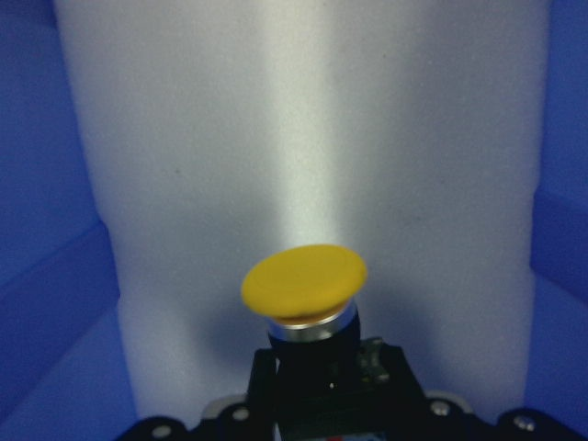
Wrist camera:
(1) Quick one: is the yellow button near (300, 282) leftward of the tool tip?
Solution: Yep
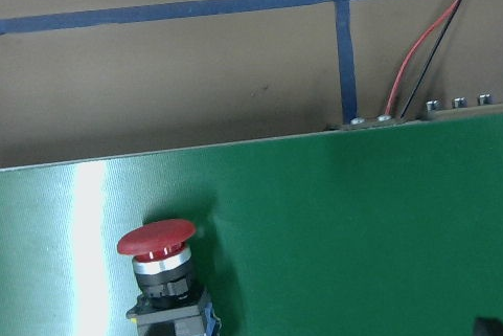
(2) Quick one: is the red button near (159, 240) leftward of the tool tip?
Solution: Yep
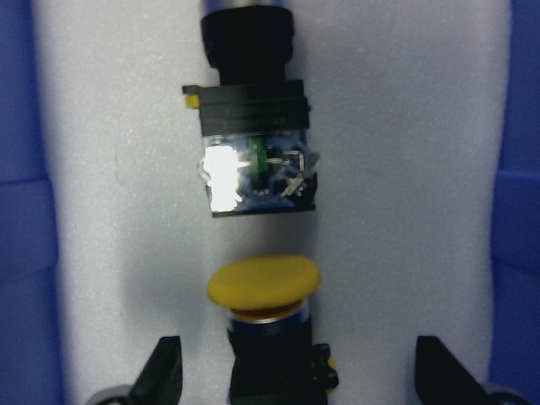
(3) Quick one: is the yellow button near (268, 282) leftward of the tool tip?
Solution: Yep
